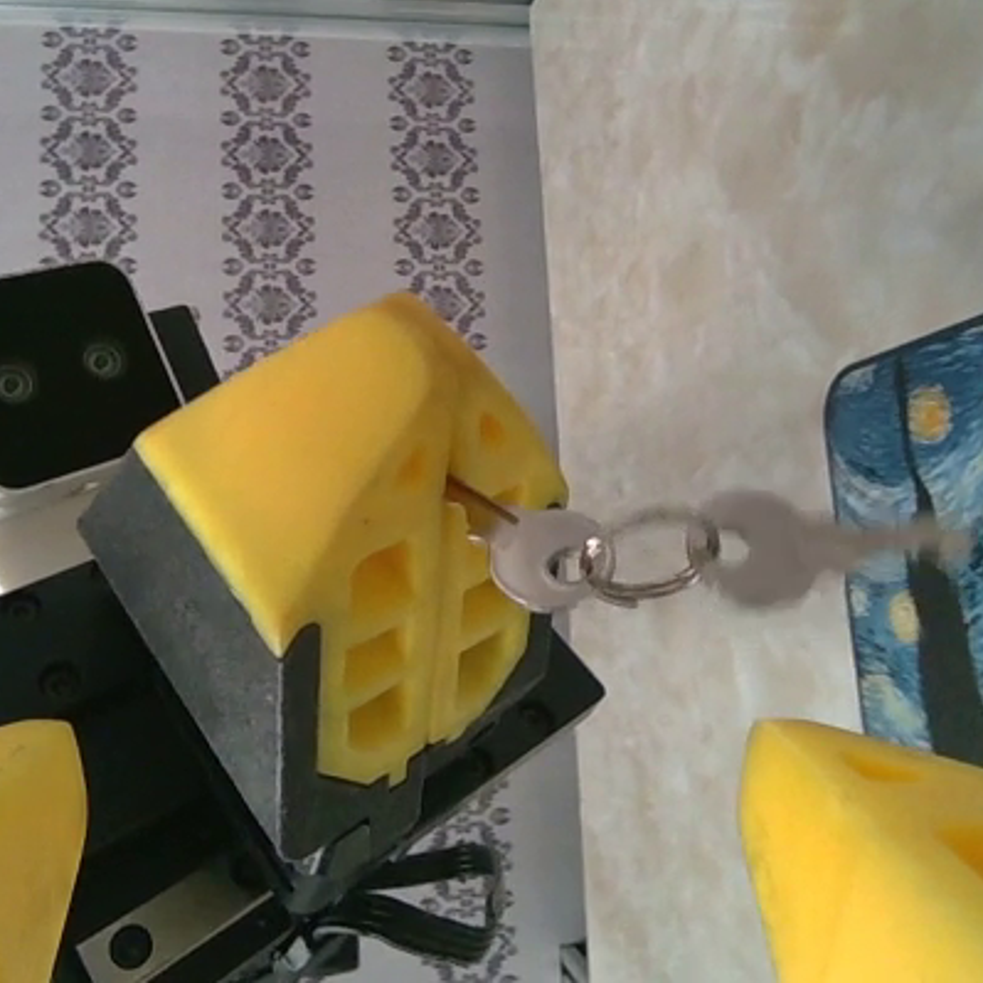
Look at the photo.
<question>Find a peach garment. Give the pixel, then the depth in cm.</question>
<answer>not found</answer>
